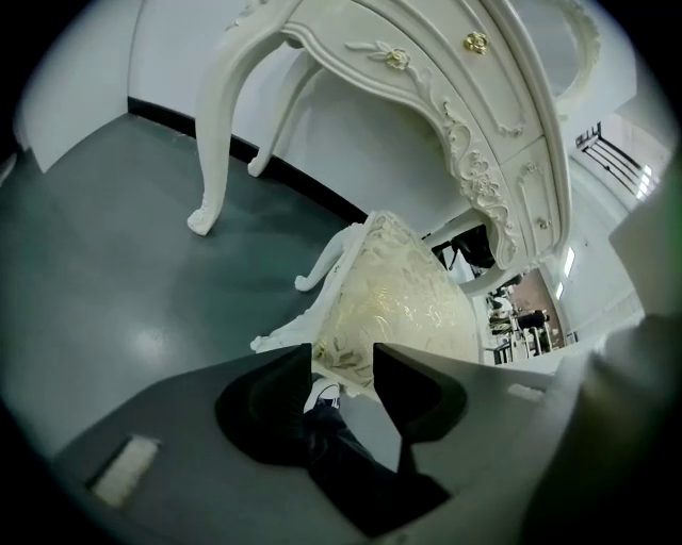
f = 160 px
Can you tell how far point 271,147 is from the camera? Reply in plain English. Seen from the camera, point 271,147 lies at a depth of 486 mm.
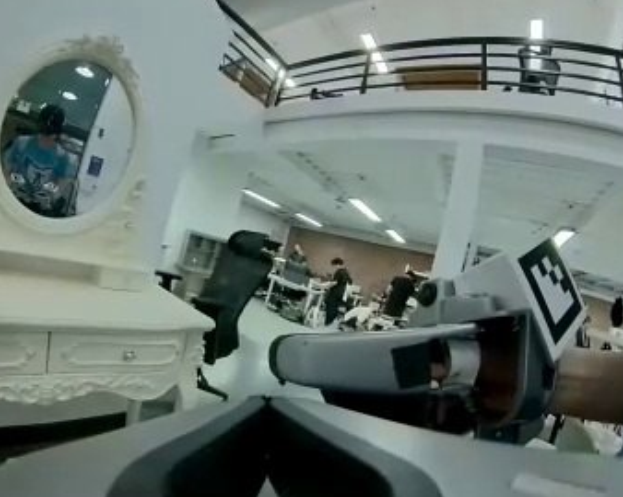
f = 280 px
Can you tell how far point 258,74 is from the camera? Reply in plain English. Seen from the camera, point 258,74 lies at a depth of 3324 mm.
